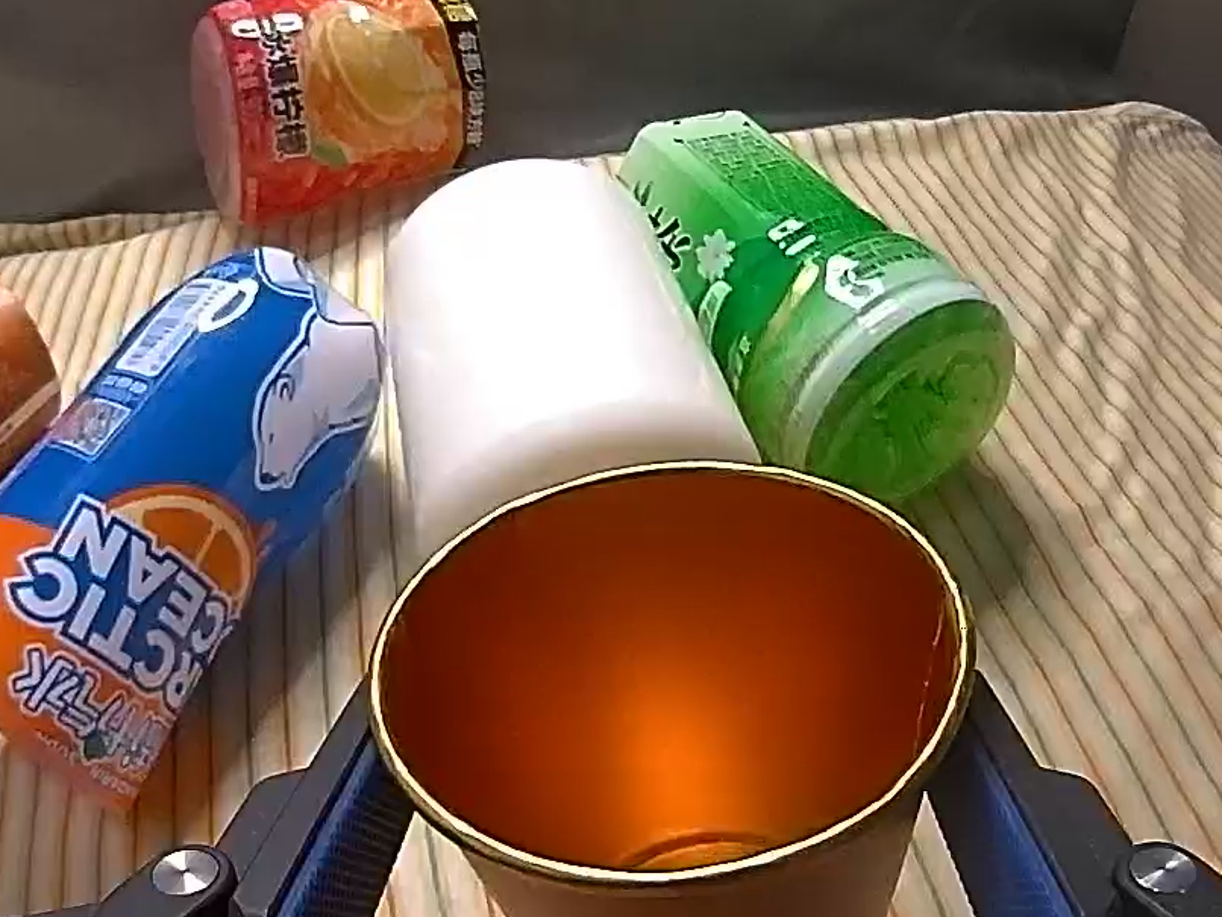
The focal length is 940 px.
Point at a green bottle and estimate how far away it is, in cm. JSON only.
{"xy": [816, 302], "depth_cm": 20.3}
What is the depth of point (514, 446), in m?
0.158
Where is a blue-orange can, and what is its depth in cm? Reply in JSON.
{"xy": [164, 499], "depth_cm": 15.8}
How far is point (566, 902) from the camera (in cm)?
8.1
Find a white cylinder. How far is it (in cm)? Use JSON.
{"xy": [543, 332], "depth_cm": 17.3}
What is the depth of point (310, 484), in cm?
19.0
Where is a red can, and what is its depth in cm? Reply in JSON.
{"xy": [338, 97], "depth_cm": 27.9}
